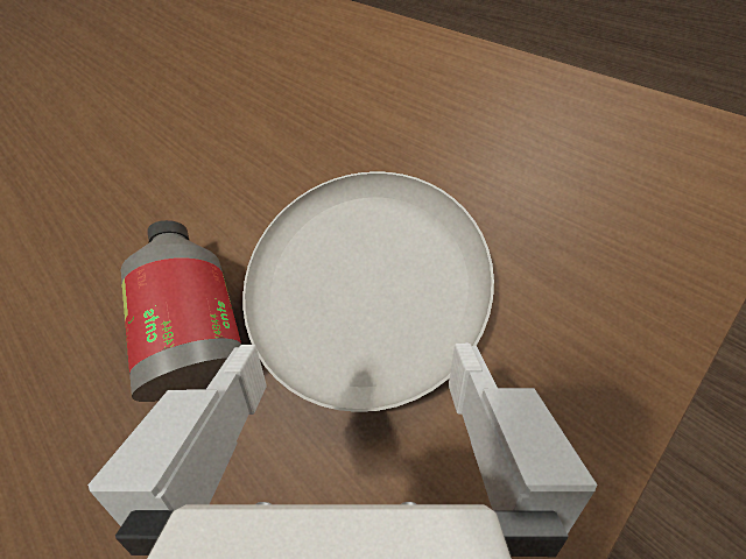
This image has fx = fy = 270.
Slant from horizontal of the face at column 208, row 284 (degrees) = 72
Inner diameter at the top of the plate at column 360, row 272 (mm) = 198
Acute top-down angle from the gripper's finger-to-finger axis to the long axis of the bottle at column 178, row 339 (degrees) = 65
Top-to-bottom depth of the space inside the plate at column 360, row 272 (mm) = 18
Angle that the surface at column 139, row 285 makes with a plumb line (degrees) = 88
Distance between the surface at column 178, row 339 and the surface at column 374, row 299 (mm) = 139
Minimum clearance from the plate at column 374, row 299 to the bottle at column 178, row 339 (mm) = 8
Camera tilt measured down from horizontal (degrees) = 67
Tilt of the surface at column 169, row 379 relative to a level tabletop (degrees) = 89
